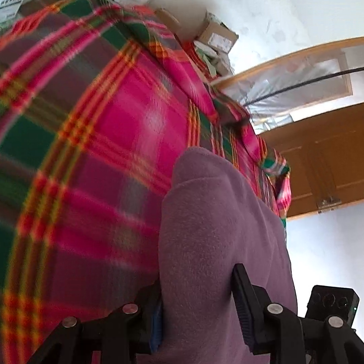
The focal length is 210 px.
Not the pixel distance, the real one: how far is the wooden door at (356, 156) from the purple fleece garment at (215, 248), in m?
1.680
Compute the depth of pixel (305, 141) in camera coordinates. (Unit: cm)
157.4
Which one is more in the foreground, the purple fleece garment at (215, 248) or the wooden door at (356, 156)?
purple fleece garment
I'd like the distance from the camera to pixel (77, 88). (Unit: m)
0.151
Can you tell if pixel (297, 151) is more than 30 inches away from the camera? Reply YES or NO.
YES.
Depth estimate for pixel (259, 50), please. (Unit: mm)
1077
